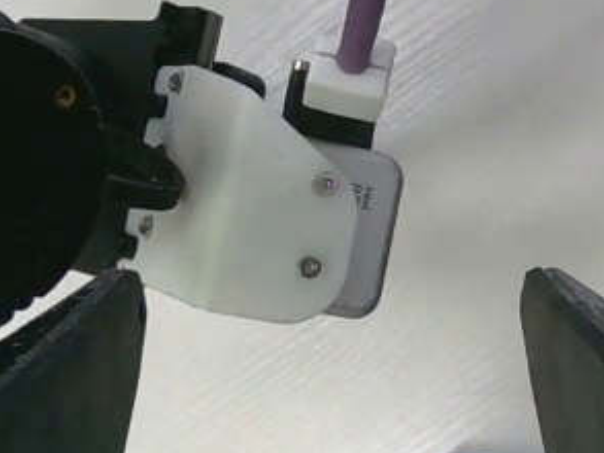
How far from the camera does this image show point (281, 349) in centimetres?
37.5

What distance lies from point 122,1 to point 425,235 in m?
0.17

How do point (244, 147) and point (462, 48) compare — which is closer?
point (244, 147)

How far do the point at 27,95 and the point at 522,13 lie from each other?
244mm

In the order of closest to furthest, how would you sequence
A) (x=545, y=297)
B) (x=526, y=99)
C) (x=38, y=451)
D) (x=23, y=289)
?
1. (x=38, y=451)
2. (x=545, y=297)
3. (x=23, y=289)
4. (x=526, y=99)

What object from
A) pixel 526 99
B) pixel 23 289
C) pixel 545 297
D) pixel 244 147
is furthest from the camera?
pixel 526 99

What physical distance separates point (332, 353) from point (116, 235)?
17.7cm

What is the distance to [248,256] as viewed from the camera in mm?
205

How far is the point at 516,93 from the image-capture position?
344 mm

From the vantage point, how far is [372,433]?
36.2 cm

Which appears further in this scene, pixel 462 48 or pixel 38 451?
pixel 462 48

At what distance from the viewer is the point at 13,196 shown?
154 millimetres

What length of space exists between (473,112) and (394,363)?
105mm

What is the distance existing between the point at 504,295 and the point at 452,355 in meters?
0.03

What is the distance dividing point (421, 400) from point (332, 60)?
0.613 feet

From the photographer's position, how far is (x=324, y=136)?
21.4 cm

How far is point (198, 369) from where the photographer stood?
38.8cm

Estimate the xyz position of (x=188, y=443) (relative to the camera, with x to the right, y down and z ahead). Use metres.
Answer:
(-0.048, 0.093, 0.389)

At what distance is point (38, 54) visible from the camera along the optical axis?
0.487 feet

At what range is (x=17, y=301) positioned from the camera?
0.531ft

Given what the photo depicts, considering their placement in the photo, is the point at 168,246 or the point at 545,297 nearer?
the point at 545,297

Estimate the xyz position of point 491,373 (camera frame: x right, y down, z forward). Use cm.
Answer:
(7.4, 5.7, 34.6)

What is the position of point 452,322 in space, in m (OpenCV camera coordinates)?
(0.060, 0.038, 0.352)
